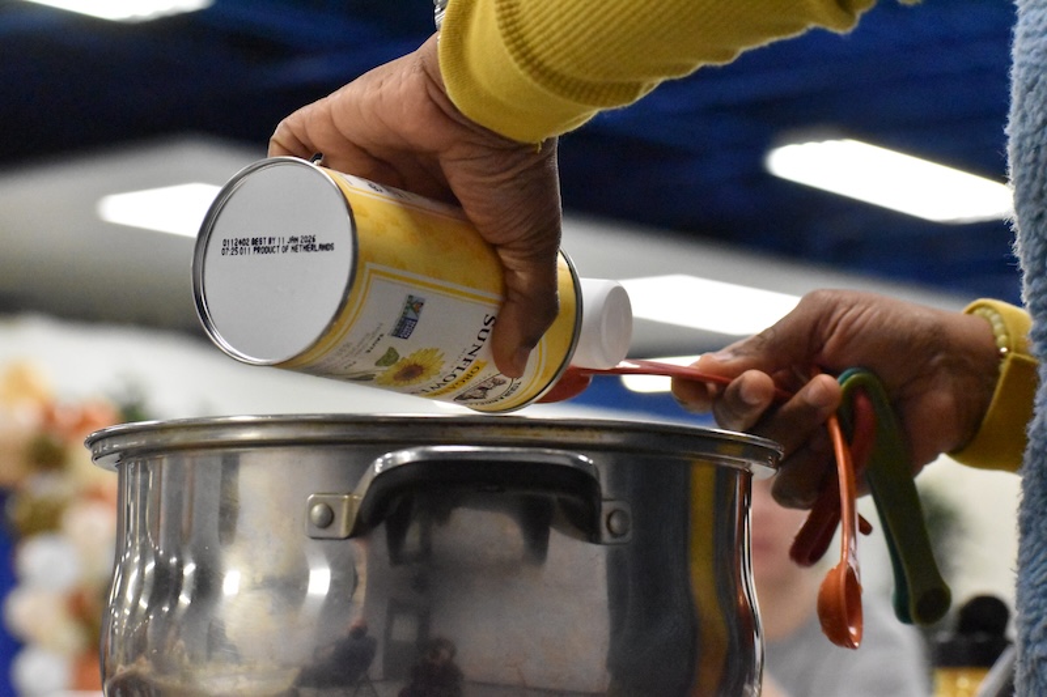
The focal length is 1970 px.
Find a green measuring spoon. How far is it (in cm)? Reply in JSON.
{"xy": [897, 506], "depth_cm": 85.4}
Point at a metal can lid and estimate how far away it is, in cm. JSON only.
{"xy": [274, 262], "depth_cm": 71.9}
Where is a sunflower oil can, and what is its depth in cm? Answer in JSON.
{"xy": [365, 287], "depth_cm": 70.1}
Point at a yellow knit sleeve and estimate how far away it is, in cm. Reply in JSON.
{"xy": [1007, 392], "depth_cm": 96.4}
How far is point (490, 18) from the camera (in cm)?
66.5
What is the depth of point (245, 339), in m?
0.720
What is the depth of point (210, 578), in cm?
66.4
